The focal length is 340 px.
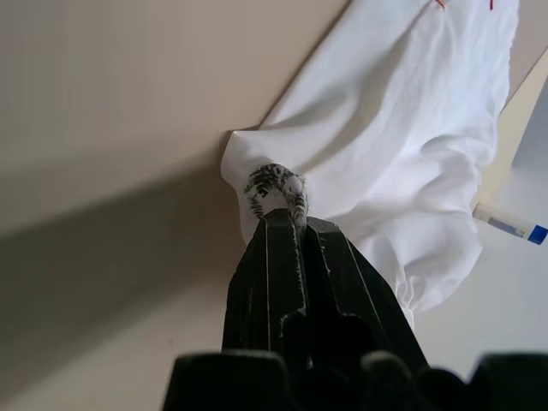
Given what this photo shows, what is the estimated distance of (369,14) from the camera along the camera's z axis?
0.124m

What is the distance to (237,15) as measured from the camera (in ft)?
0.299

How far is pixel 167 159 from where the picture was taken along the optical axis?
0.311 ft

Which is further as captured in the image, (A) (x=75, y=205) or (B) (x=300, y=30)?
(B) (x=300, y=30)

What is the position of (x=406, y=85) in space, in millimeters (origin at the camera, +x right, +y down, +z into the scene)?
(60, -52, 148)

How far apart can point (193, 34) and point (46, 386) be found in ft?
0.353

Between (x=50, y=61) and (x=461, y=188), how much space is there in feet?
0.745

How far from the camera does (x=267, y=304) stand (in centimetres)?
6.1

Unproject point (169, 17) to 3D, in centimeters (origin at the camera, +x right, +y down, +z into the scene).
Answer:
(-2.3, -4.3, 7.9)

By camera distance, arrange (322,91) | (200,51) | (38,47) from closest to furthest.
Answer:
(38,47), (200,51), (322,91)

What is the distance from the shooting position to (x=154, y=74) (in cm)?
8.2

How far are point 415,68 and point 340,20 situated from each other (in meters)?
0.049

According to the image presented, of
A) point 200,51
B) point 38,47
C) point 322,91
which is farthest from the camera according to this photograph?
point 322,91

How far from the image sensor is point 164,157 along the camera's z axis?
0.308 ft

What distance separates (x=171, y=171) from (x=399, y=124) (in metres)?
0.105

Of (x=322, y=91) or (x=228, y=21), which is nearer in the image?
(x=228, y=21)

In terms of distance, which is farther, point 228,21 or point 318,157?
point 318,157

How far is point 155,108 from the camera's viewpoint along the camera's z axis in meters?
0.086

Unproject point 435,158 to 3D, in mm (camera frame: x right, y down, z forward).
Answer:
(99, -27, 203)

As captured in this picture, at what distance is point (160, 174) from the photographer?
3.76 inches

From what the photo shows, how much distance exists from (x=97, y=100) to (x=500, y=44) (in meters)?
0.264

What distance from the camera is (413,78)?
15.0cm
